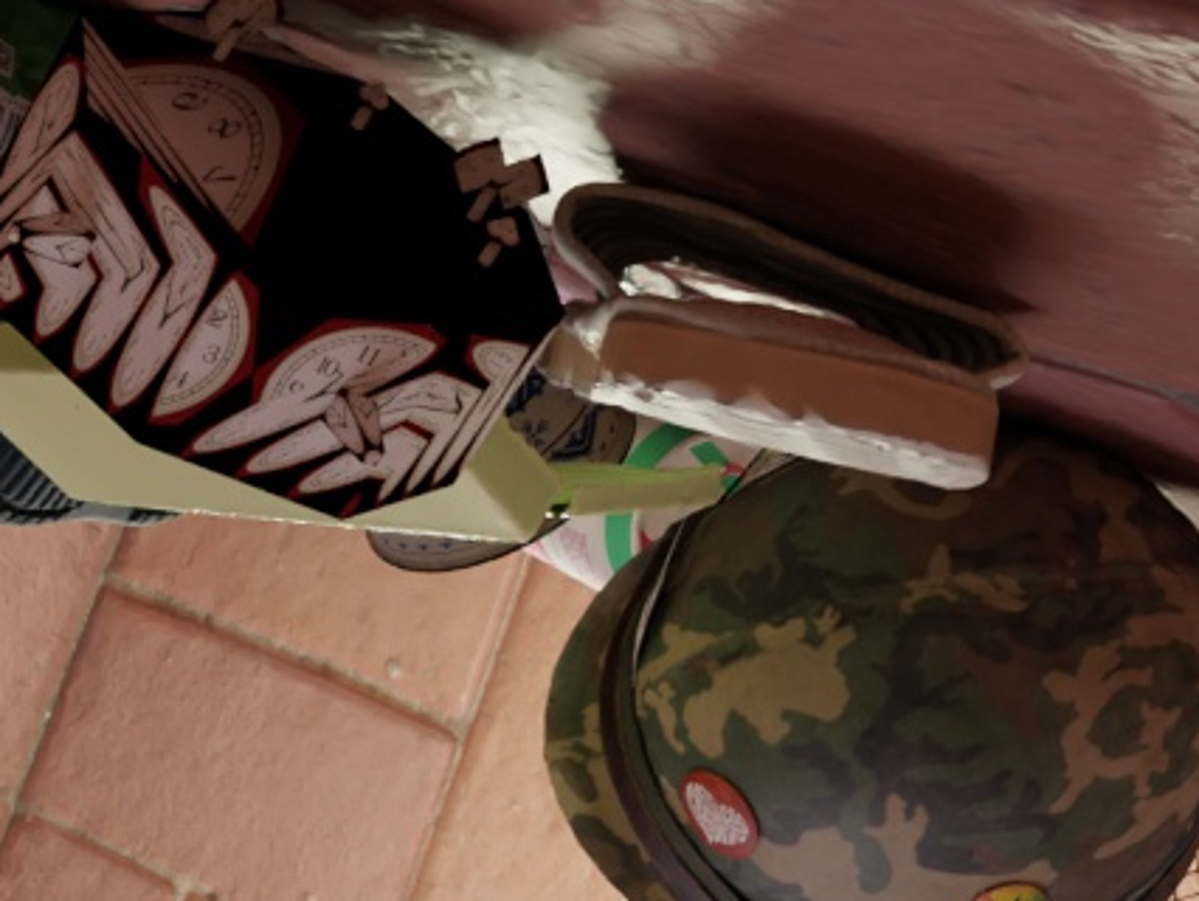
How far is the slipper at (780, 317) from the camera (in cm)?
59.7
